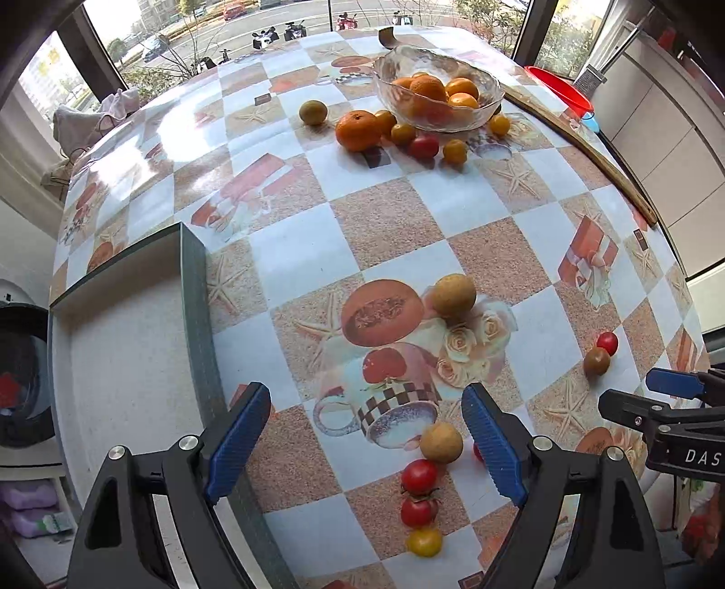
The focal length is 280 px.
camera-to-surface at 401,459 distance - 15 centimetres
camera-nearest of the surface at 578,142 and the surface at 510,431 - the surface at 510,431
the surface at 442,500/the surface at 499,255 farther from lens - the surface at 499,255
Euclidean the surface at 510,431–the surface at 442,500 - 11 centimetres
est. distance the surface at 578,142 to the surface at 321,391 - 38 centimetres
